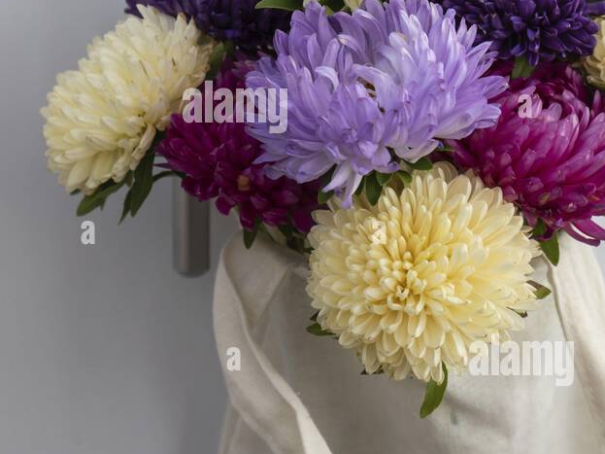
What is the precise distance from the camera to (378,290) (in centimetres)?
37

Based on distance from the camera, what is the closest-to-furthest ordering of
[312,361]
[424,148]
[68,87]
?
[424,148] → [68,87] → [312,361]

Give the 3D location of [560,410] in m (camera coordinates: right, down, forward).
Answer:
(0.15, 0.10, 0.53)

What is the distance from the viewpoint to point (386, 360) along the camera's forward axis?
39cm

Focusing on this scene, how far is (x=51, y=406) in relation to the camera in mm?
605

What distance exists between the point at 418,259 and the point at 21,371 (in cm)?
34

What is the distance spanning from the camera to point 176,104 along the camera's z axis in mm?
435

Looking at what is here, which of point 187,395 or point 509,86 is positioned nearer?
point 509,86

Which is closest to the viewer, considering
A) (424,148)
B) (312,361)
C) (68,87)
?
(424,148)

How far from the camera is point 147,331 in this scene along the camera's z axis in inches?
23.6

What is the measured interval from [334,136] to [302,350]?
0.68 ft

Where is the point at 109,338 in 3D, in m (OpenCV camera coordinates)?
(-0.13, 0.08, 0.60)

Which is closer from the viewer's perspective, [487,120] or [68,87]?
[487,120]

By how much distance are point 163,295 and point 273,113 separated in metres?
0.27

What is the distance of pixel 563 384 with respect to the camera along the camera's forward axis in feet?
1.68

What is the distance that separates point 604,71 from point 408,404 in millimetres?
203

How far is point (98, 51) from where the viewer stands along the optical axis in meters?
0.44

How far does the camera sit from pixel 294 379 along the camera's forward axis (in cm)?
53

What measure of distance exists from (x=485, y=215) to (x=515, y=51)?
0.08 m

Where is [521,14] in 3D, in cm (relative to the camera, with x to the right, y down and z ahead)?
(10, -9, 39)

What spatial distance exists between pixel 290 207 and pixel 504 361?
0.48 feet

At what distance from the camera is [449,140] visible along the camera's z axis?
15.3 inches

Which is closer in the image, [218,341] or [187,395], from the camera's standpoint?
[218,341]
